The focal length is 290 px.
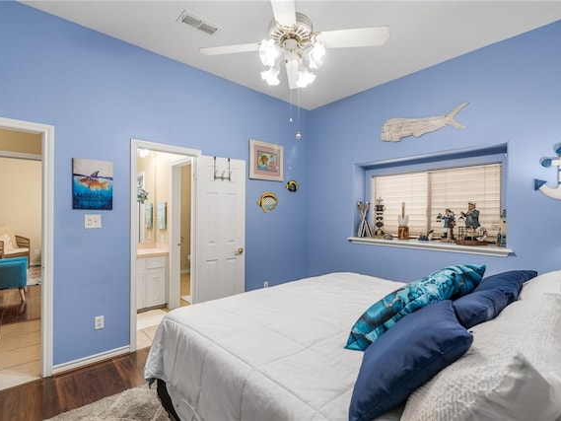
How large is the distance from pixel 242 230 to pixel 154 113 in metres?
1.64

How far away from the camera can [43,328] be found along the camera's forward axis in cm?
233

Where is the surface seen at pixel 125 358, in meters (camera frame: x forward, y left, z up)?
(2.68, 1.45, -1.39)

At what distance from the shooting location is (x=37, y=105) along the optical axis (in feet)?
7.59

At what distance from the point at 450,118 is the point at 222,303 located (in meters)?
2.91

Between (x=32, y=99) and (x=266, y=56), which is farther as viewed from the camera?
(x=32, y=99)

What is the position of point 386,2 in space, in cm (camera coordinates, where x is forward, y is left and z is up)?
(223, -82, 161)

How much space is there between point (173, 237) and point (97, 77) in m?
2.13

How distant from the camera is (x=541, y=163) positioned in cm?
251

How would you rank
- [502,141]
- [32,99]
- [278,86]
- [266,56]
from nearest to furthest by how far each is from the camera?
[266,56] < [32,99] < [502,141] < [278,86]

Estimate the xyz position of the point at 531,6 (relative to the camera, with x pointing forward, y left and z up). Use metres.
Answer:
(2.26, -1.96, 1.59)

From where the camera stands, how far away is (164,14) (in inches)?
93.6

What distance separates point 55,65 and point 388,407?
3224 mm

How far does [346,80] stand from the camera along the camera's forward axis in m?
3.50

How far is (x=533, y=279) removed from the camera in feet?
5.35

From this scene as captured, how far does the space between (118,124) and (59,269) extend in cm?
138

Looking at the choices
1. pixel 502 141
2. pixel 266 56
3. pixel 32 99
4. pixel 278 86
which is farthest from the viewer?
pixel 278 86

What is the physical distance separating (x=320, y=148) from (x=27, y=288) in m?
5.47

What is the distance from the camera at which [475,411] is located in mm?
664

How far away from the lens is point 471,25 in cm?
249

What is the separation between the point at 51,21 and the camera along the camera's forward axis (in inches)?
93.3

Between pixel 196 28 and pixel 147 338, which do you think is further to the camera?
pixel 147 338

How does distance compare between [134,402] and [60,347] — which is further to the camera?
[60,347]
